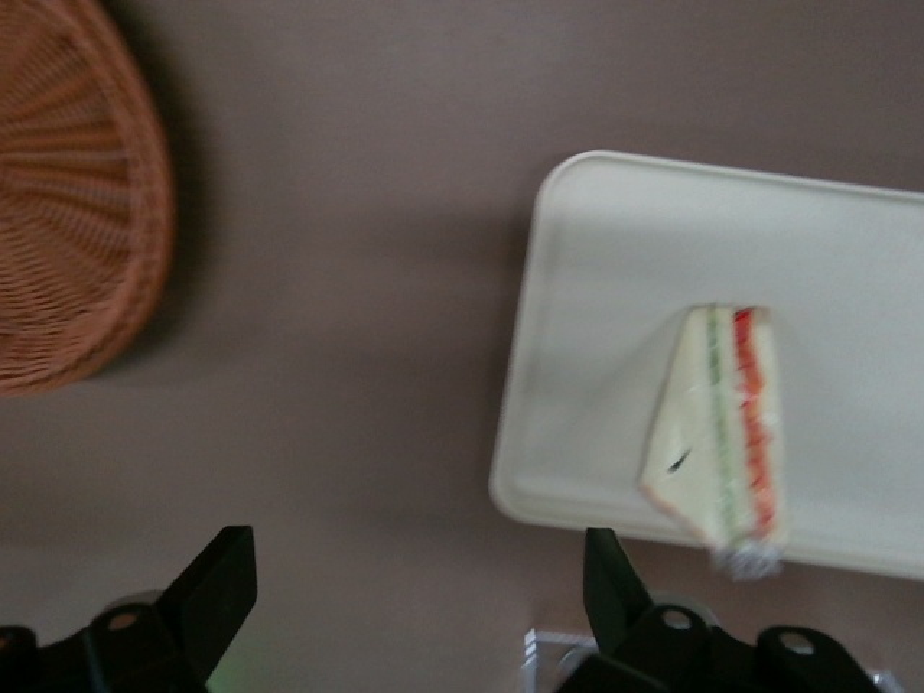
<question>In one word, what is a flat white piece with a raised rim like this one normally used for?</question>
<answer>Serving</answer>
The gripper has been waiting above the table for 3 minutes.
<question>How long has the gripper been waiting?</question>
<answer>3 minutes</answer>
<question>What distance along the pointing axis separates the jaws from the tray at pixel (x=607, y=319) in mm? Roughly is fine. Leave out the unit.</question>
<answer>212</answer>
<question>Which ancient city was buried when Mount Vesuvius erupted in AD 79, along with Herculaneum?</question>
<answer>Pompeii</answer>
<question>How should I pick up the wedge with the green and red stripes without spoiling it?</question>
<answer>Hold it gently by its sides so that it doesn't get squashed.</answer>
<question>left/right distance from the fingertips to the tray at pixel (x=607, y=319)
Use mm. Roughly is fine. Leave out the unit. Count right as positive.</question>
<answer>+106</answer>
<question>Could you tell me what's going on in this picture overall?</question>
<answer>A two-fingered black gripper is held above a brownish surface. A pale wedge that looks like a wrapped sandwich rests on a white tray, and part of a round woven item shows at the left. A bit of something clear peeks out at the bottom edge.</answer>
